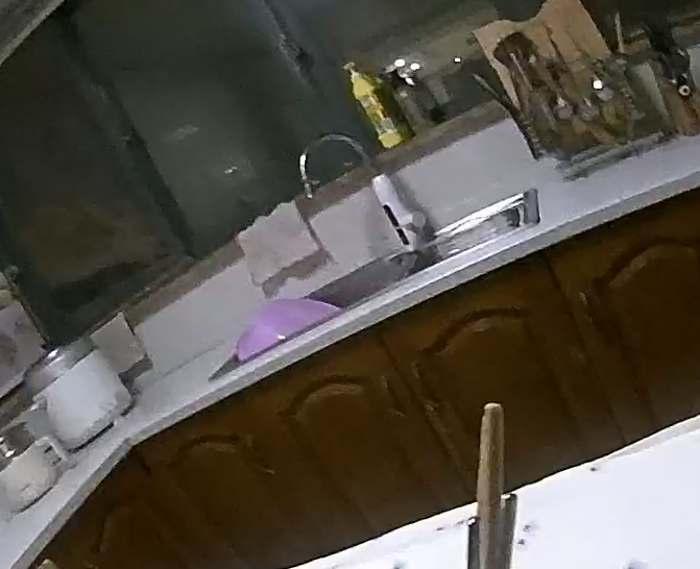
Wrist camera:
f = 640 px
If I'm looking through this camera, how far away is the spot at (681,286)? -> 3.5 feet
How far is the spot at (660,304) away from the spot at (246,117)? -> 4.4 feet
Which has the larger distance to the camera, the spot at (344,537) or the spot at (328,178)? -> the spot at (328,178)
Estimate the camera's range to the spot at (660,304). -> 3.6 feet
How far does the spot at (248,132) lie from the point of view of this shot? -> 6.4 feet
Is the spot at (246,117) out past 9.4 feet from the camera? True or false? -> false
